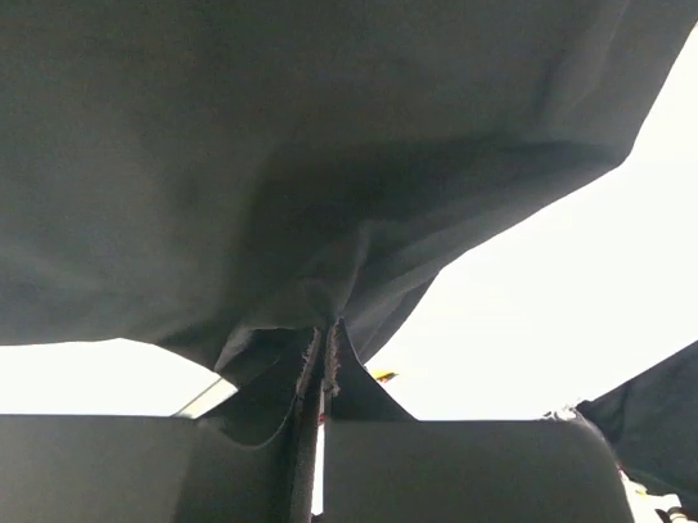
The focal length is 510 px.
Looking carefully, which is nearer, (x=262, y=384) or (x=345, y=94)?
(x=262, y=384)

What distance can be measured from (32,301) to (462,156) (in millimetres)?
166

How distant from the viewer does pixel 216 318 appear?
20.7cm

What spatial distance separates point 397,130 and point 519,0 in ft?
0.179

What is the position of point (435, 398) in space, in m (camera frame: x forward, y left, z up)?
(0.439, -0.075, -0.120)

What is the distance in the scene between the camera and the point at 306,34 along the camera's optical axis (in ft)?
0.460

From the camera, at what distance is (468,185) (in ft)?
0.658

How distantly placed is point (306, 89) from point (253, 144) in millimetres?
24

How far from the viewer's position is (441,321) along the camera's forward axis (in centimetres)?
32.4

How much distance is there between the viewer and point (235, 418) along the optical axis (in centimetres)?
7.7

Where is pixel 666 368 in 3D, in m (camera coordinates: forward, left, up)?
(0.702, -0.446, -0.150)

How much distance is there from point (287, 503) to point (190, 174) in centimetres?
12.1

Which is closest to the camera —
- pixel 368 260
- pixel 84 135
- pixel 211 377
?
pixel 84 135

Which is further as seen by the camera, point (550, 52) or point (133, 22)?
point (550, 52)

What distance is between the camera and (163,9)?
12.4 cm

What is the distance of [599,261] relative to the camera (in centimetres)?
34.6

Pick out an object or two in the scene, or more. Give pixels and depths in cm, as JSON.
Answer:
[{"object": "black fabric", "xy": [320, 342], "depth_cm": 12.4}]

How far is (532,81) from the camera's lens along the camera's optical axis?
181 mm
